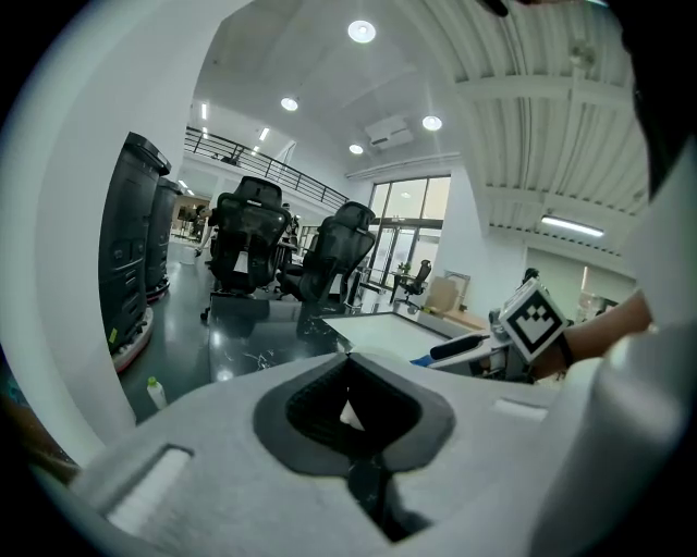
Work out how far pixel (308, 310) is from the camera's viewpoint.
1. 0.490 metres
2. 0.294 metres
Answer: 1. 0.490 metres
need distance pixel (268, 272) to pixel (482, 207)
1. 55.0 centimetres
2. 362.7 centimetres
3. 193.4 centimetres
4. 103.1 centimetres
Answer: 2. 362.7 centimetres
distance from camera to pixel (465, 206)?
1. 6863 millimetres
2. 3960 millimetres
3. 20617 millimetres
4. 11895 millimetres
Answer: 2. 3960 millimetres
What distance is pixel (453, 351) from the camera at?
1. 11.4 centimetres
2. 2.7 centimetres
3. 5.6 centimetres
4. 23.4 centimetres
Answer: 4. 23.4 centimetres
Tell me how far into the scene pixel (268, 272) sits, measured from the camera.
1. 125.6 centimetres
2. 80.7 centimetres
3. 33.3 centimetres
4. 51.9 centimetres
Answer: 1. 125.6 centimetres
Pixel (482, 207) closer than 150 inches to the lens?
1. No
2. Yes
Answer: 2. Yes
